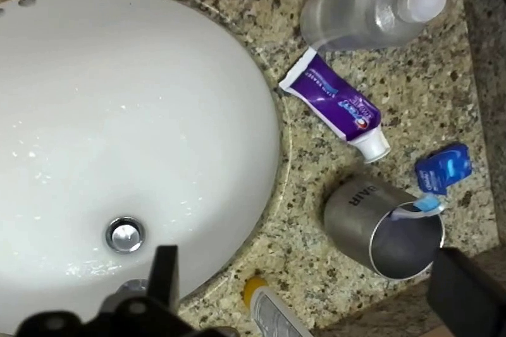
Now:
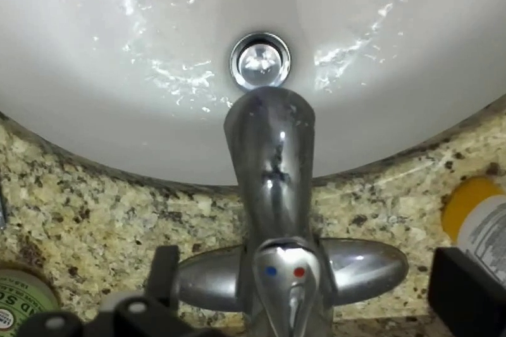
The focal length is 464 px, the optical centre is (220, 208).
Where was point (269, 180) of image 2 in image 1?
hidden
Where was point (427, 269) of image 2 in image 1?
[250, 331]
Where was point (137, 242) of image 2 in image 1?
out of view
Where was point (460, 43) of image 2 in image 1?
[220, 217]
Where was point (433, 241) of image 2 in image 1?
[246, 316]
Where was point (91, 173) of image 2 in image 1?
out of view
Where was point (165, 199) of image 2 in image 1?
out of view
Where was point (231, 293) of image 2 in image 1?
out of view
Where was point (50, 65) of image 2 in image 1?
[2, 291]
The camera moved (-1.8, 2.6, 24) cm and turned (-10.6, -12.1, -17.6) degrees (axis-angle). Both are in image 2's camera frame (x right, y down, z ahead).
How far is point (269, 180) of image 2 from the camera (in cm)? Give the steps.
In image 1: hidden, so can't triangulate
Estimated depth ≈ 20.1 cm
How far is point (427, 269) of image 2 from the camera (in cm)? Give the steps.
In image 1: (250, 331)
Lens distortion: small
With the camera's turn undone = (250, 331) rotated by (10.6, 12.1, 17.6) degrees = (321, 264)
Disparity in x = 321 − 427 = -106 px
Pixels from centre = 321 − 220 = 101 px
Depth = (focal length × move right − pixels from centre × move ahead) / disparity = (464 × (-1.8) − 101 × 24) / (-106) = (-835.2 − 2424) / (-106) = -3259.2 / (-106) = 30.7 cm
